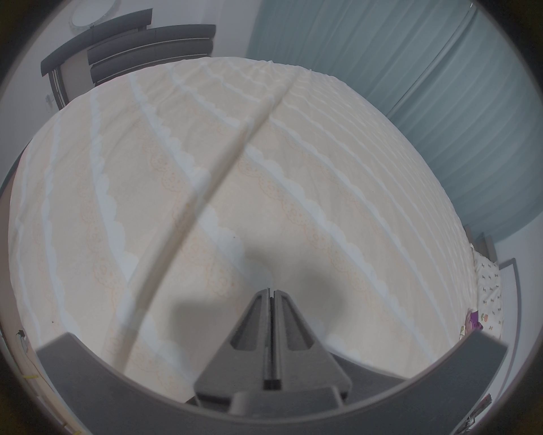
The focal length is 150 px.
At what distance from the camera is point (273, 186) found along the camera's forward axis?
13.1 cm

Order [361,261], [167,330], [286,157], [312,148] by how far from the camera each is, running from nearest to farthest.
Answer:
[167,330] → [361,261] → [286,157] → [312,148]

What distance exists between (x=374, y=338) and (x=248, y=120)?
0.924 ft

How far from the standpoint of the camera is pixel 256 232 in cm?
10.8

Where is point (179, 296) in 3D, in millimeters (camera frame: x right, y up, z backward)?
(-57, -49, -75)

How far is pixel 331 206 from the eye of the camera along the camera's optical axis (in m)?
0.143

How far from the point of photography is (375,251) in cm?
14.0

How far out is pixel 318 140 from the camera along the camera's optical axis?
0.193 meters

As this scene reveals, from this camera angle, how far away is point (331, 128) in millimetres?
228

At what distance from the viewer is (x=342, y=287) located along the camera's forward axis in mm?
111

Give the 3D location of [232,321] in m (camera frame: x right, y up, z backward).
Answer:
(-0.024, -0.065, -0.080)

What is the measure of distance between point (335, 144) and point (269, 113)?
11.1 cm

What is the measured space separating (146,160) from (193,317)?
5.32 inches

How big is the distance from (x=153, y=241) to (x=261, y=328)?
0.086m

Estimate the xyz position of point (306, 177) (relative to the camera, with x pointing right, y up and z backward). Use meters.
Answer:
(0.038, 0.043, -0.149)

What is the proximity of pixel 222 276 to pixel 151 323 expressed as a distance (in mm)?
56

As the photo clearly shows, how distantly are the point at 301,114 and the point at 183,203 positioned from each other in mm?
238

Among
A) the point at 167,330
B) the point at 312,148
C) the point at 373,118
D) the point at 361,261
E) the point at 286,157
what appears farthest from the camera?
the point at 373,118

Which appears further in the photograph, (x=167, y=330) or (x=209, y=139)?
(x=209, y=139)

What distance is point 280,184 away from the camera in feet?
0.441

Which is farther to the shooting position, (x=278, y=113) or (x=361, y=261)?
(x=278, y=113)

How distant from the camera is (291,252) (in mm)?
110

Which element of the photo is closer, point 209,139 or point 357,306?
point 357,306
